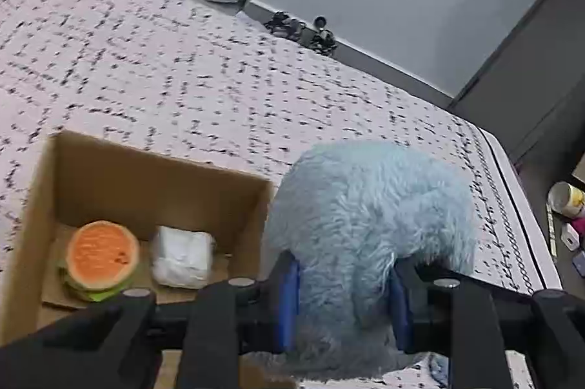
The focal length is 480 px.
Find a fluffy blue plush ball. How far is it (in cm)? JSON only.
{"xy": [356, 207], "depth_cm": 13.8}
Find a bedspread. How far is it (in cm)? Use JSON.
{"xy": [27, 38], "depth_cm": 43.1}
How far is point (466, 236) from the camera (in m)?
0.15
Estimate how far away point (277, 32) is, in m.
1.50
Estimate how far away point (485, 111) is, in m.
1.73
